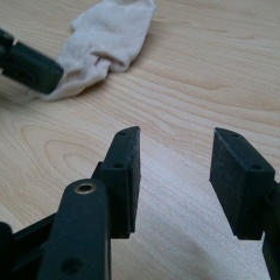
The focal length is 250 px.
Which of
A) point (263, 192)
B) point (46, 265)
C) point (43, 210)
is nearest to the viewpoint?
point (46, 265)

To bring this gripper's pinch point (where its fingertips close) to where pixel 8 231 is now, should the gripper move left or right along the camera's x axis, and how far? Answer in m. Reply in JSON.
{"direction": "left", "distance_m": 0.046}

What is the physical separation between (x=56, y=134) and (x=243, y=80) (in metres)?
0.158

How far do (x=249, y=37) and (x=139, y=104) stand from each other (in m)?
0.154

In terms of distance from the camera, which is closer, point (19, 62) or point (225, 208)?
point (225, 208)

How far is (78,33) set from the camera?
0.875ft

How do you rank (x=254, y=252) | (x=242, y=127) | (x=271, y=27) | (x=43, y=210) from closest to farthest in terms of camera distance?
1. (x=254, y=252)
2. (x=43, y=210)
3. (x=242, y=127)
4. (x=271, y=27)

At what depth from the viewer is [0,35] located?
19.7cm

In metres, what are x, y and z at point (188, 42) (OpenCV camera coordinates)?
(0.052, -0.104, 0.268)

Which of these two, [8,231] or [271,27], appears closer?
[8,231]

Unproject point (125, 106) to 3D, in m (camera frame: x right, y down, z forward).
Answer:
(-0.011, -0.027, 0.204)

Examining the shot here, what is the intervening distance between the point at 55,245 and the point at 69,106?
172mm

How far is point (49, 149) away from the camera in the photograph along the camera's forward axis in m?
0.180

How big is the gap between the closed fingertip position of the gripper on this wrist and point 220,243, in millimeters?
51

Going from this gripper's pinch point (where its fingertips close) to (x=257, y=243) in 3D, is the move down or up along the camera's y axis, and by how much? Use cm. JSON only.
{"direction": "down", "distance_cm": 4.4}

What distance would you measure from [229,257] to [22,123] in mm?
173

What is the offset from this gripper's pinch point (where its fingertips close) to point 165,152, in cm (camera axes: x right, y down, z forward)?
(0.1, 0.2, 5.4)

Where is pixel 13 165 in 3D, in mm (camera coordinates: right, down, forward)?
(-84, 17, 174)

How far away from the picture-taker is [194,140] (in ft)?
0.560

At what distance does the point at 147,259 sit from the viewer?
0.121 metres

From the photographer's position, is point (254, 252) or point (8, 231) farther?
point (254, 252)

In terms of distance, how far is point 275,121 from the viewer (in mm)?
174

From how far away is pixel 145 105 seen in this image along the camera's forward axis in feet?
0.663

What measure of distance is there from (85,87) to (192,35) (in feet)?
0.457

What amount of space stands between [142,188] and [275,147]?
3.53 inches

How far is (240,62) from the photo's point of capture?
232 millimetres

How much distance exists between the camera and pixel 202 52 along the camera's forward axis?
0.252 metres
